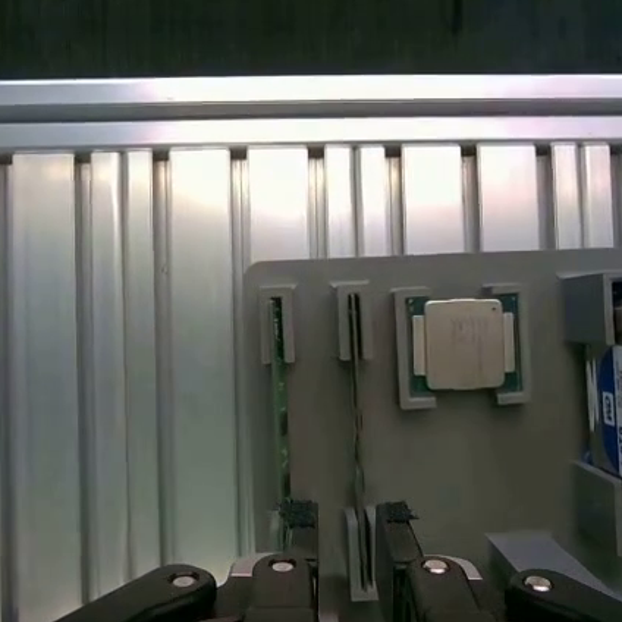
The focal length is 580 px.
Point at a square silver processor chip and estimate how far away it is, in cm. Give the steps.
Position in the image: (464, 333)
Endpoints: (464, 299), (464, 389)
Span in the image = 389 − 299 = 90 px
Actual span ≈ 4.3 cm
Distance from the camera = focal length × actual span ÷ span in the image = 580 × 4.3 ÷ 90 = 27.7 cm
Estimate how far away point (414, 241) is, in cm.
29.9
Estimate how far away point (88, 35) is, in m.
1.152
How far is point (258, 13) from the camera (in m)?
1.172
